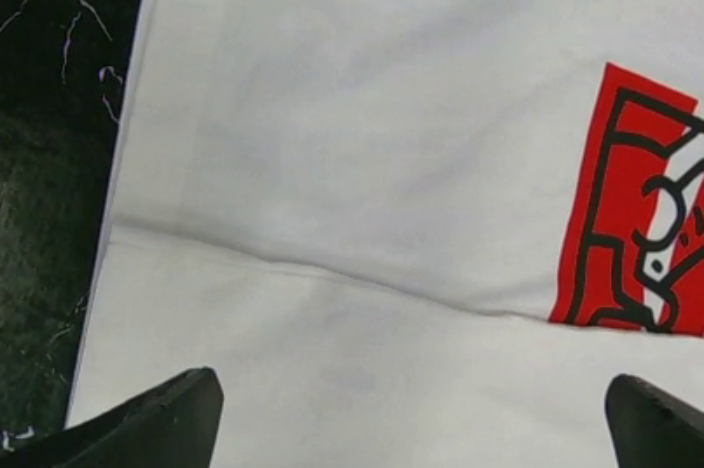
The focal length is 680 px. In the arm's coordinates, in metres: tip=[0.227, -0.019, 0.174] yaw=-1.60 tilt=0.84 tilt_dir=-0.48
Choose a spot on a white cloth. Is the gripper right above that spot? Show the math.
White cloth: at (421, 96)
Spot straight below the gripper: (250, 299)
Offset right in the image ≈ 0.079 m
Offset up in the image ≈ 0.091 m
Image right, in the arm's axes = (cos(yaw), sin(yaw)) = (cos(-1.60), sin(-1.60)) = (-0.029, -1.000)
Image up, in the arm's axes = (-sin(yaw), cos(yaw)) = (1.000, -0.029)
Move = offset right × image right + offset up × image up = 0.079 × (-0.029, -1.000) + 0.091 × (1.000, -0.029) = (0.089, -0.082) m
New position = tip + move = (0.227, -0.019) + (0.089, -0.082) = (0.316, -0.101) m
Distance to move = √(0.089² + (-0.082)²) = 0.121 m
Lined up (within 0.02 m)? 0.121 ≥ 0.02, so no
